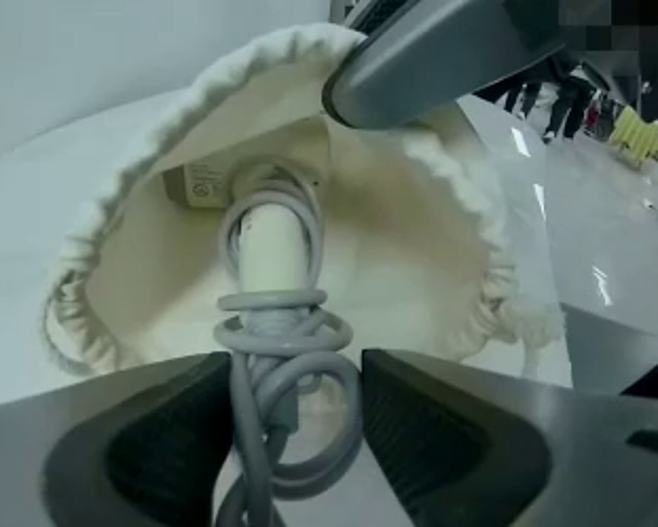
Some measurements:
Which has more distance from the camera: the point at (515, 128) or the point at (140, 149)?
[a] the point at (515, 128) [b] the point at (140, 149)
a
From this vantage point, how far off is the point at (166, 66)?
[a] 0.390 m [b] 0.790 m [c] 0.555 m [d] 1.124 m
a
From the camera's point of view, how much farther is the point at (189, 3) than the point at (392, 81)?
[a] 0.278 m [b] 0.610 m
a
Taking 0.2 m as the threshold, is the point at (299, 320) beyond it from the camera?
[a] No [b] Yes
a
